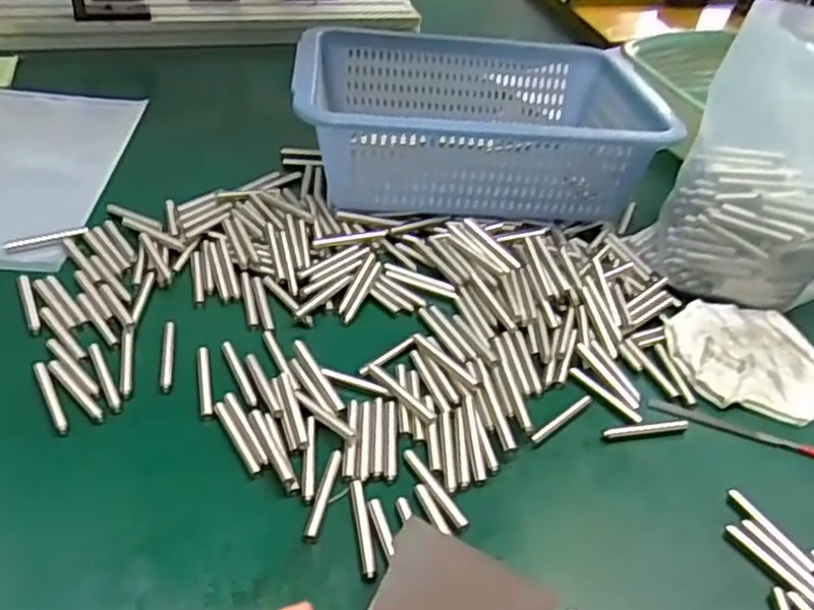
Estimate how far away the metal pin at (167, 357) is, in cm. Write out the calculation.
Endpoints: (169, 321), (166, 393)
Actual size ≈ 4.6 cm
Apparent size = √((169 − 166)² + (393 − 321)²) = 72 px
Focal length ≈ 740 px
Distance = focal length × actual size ÷ apparent size = 740 × 4.6 ÷ 72 = 47.3 cm
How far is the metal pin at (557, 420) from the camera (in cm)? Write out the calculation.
Endpoints: (531, 442), (590, 397)
Actual size ≈ 4.7 cm
Apparent size = √((590 − 531)² + (442 − 397)²) = 74 px
Distance = focal length × actual size ÷ apparent size = 740 × 4.7 ÷ 74 = 47.0 cm
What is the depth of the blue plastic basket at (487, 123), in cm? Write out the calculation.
Endpoints: (293, 106), (684, 135)
Actual size ≈ 35.1 cm
Apparent size = √((684 − 293)² + (135 − 106)²) = 392 px
Distance = focal length × actual size ÷ apparent size = 740 × 35.1 ÷ 392 = 66.3 cm
